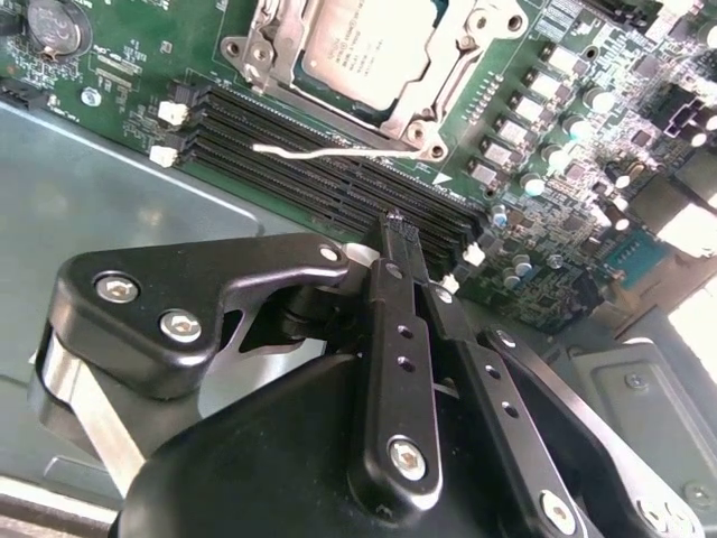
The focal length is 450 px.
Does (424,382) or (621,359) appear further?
(621,359)

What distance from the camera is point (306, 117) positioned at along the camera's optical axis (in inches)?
7.45

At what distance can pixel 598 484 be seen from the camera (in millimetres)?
87

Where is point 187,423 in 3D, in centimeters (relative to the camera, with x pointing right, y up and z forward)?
(-2.7, -2.5, 7.0)

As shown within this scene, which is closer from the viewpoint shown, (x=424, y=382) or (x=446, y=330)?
(x=424, y=382)

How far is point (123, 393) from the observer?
0.070m

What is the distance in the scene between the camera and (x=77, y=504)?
94 millimetres

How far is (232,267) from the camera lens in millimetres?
93

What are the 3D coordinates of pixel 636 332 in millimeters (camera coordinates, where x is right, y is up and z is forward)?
(127, -30, 199)

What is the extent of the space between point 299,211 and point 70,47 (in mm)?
114

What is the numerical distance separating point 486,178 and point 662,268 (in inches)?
3.61

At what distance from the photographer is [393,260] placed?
0.137 metres

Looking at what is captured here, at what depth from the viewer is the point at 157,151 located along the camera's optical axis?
0.187 meters

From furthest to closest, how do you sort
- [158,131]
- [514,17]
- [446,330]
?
1. [158,131]
2. [514,17]
3. [446,330]

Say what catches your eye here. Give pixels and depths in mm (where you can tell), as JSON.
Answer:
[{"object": "cover", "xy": [447, 62], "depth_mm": 167}, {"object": "thin wire lever", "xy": [326, 151]}, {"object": "cpu", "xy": [364, 38], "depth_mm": 164}]

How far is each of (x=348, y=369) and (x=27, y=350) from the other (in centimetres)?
9.5

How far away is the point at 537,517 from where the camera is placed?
0.062 m
